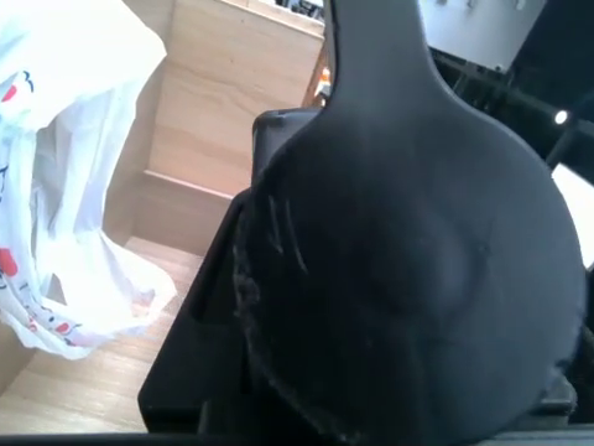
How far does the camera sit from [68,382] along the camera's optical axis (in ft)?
1.586

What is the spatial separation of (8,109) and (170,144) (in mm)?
490

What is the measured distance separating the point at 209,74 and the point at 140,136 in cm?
16.0

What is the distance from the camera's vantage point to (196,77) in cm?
69.6

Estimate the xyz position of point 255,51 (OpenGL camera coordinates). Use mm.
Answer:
(-70, 290, -678)

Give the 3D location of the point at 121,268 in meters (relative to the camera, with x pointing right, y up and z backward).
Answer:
(-0.212, -0.054, -0.482)

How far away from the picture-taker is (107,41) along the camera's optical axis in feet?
0.972

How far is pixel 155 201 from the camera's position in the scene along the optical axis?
786 millimetres

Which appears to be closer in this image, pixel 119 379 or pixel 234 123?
pixel 119 379

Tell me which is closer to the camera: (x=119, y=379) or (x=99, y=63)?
(x=99, y=63)

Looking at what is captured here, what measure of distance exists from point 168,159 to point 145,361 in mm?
375

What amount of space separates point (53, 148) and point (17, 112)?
146mm

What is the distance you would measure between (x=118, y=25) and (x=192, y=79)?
0.409 m

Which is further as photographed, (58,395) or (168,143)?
(168,143)

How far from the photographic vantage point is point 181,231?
2.655ft

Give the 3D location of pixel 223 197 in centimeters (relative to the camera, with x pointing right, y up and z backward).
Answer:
(-14.2, 4.9, -77.5)

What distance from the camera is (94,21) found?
0.297m

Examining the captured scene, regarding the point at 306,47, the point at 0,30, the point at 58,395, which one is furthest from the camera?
the point at 306,47

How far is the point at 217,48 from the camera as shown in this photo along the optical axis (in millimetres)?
676

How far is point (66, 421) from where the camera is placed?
446mm

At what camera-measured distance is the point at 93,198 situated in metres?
0.494

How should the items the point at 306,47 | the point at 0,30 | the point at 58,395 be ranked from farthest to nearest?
the point at 306,47 → the point at 58,395 → the point at 0,30

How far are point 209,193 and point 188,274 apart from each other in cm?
15.8
